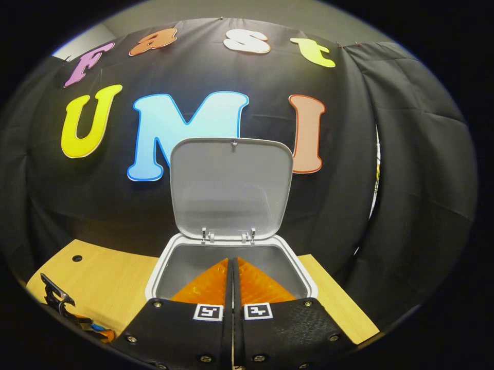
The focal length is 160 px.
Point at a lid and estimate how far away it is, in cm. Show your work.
Pixel: (231, 171)
Endpoints: (171, 188), (289, 188)
Apparent size = 289 - 171 = 118 px
Actual size: about 18.3 cm
Distance from the camera = focal length * actual size / apparent size = 160 * 18.3 / 118 = 24.8 cm
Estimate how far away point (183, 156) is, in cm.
21.9
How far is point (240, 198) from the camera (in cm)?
25.0
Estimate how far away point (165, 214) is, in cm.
45.5
